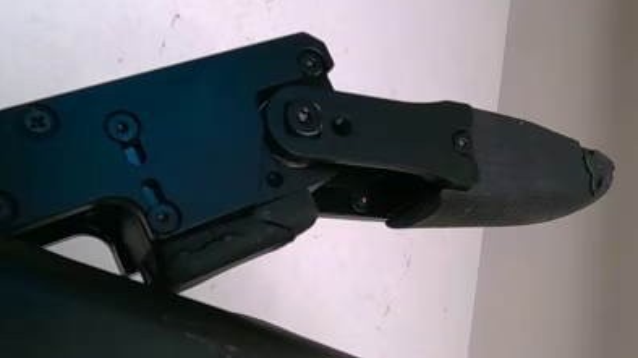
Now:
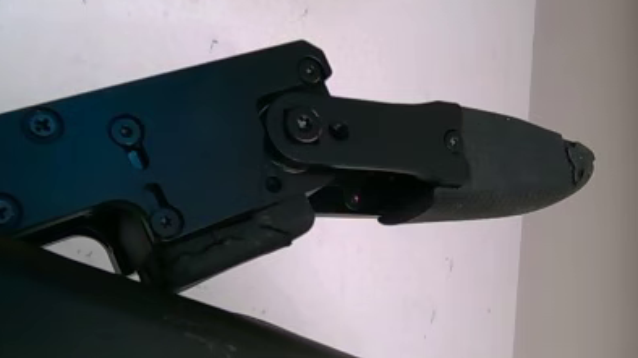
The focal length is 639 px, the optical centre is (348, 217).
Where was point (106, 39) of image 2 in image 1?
[65, 1]
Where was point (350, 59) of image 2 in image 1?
hidden
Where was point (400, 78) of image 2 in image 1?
[366, 73]
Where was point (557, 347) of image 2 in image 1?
[514, 354]
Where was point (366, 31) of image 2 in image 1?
[333, 23]
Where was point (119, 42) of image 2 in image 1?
[78, 6]
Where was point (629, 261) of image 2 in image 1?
[587, 273]
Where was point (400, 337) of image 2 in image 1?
[352, 327]
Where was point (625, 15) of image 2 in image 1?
[597, 34]
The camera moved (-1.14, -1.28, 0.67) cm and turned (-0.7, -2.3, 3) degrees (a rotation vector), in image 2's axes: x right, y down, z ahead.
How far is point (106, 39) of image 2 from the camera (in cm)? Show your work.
In image 1: (65, 1)
Lens distortion: small
Without the rotation = (65, 1) rotated by (0.7, 2.3, -3) degrees = (83, 10)
Shift in y = 10 − 39 = -29 px
Pixels from centre = 10 − 217 = -207 px
Depth = (focal length × move down − pixels from centre × move ahead) ÷ shift = (639 × (-1.28) − (-207) × 0.67) ÷ (-29) = (-817.92 − (-138.69)) ÷ (-29) = -679.23 ÷ (-29) = 23.4 cm
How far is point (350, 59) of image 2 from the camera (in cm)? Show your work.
In image 1: hidden, so can't triangulate
Estimated depth ≈ 38.4 cm
